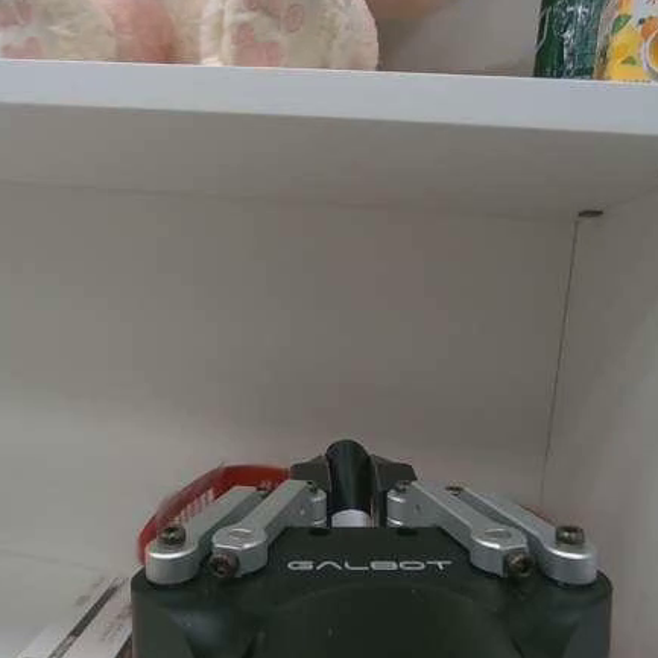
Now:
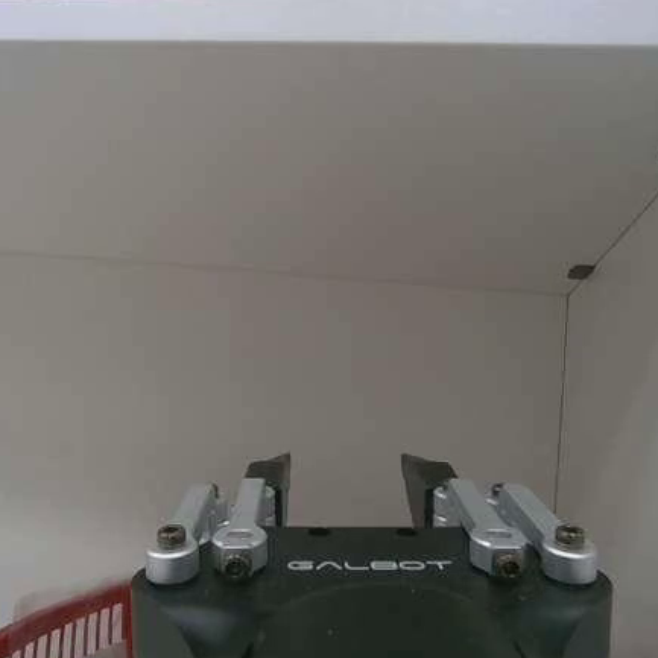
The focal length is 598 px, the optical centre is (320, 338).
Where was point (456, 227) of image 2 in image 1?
[486, 190]
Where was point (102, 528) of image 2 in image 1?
[184, 422]
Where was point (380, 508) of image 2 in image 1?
[412, 402]
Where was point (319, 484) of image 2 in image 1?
[362, 384]
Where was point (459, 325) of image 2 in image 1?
[480, 249]
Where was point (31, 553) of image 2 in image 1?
[128, 444]
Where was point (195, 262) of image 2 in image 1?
[242, 195]
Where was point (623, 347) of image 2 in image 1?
[619, 298]
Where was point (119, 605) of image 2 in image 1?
[213, 486]
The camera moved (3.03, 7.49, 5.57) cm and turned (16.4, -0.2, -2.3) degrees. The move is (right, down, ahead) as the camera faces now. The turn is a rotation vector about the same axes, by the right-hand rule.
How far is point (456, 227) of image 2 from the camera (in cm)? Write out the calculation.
Same point in image 1: (486, 190)
Lens distortion: small
Without the rotation = (486, 190) rotated by (-16.4, 0.2, 2.3) degrees = (486, 371)
Disparity in y = 371 − 227 = 144 px
Pixels from centre = 371 − 338 = 33 px
Depth = (focal length × move down − pixels from centre × move ahead) ÷ disparity = (598 × 7.49 − 33 × 5.57) ÷ 144 = (4479.02 − 183.81) ÷ 144 = 4295.21 ÷ 144 = 29.8 cm
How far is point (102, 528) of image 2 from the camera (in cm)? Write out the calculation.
Same point in image 1: (184, 422)
Lens distortion: small
Without the rotation = (184, 422) rotated by (-16.4, 0.2, 2.3) degrees = (167, 603)
Disparity in y = 603 − 528 = 75 px
Pixels from centre = 603 − 338 = 265 px
Depth = (focal length × move down − pixels from centre × move ahead) ÷ disparity = (598 × 7.49 − 265 × 5.57) ÷ 75 = (4479.02 − 1476.05) ÷ 75 = 3002.97 ÷ 75 = 40.0 cm
